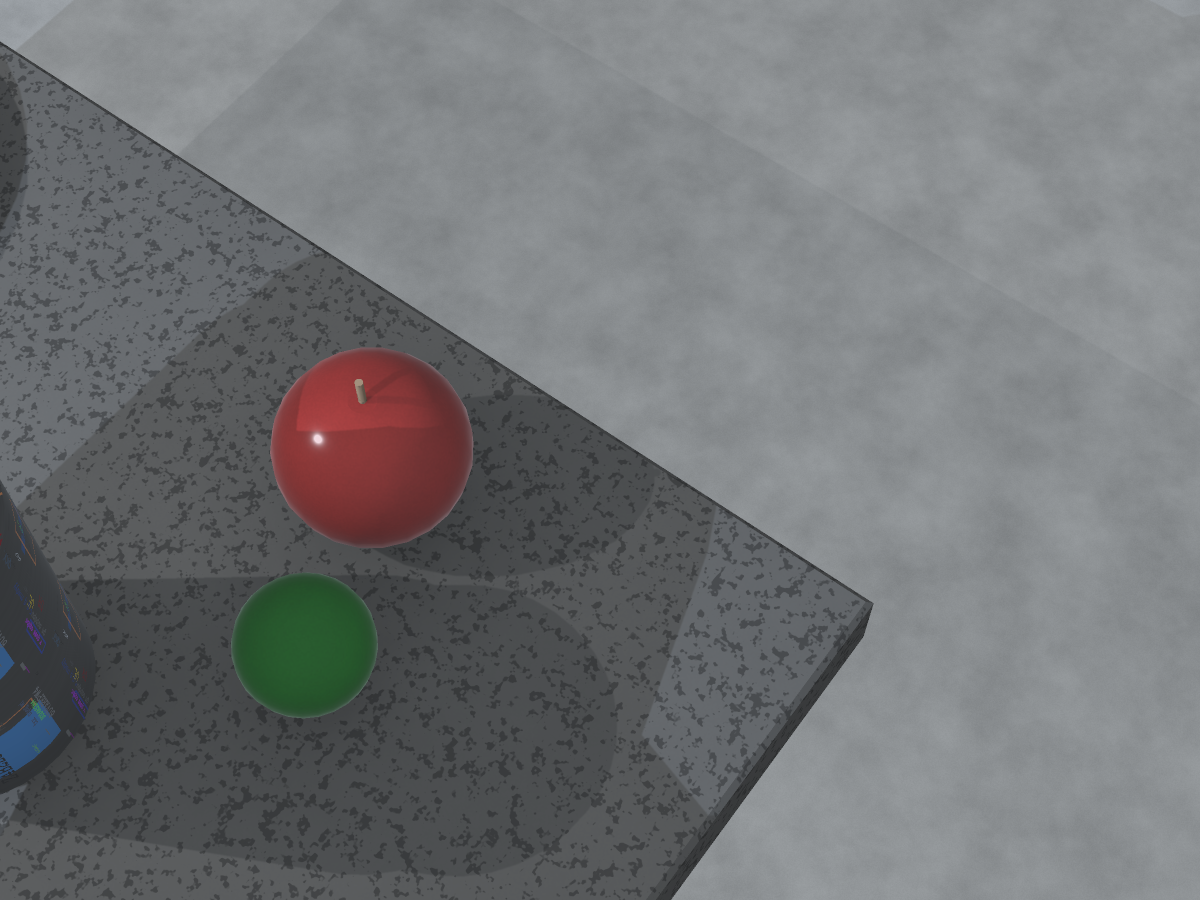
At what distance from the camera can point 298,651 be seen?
53.9 cm

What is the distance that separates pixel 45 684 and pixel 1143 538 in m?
1.039

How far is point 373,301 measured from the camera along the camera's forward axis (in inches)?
25.39

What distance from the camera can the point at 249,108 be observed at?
1604mm

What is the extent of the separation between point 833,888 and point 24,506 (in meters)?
0.803

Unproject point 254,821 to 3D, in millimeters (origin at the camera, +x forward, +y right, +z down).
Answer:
(556, -101, 109)

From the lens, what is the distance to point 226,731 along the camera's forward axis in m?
0.570

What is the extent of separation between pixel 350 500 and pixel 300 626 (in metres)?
0.041

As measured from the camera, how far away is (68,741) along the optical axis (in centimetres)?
56.0

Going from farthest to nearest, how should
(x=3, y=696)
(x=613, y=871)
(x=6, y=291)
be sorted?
(x=6, y=291) → (x=613, y=871) → (x=3, y=696)

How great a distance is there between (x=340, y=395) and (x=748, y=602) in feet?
0.464

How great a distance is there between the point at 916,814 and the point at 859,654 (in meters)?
0.123

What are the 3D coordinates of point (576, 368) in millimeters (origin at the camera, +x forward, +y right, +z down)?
(1479, -18, -64)

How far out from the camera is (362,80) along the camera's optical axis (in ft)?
5.313

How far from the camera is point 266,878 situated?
0.548 m

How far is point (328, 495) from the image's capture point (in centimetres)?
55.9

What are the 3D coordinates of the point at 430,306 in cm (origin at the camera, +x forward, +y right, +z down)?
(150.7, -13.5, -11.4)

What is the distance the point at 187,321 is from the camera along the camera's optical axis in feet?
2.103

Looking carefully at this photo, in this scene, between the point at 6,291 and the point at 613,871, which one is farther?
the point at 6,291

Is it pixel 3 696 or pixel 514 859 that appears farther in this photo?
pixel 514 859

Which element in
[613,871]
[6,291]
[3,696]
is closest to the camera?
[3,696]

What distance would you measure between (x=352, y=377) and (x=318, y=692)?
3.69 inches
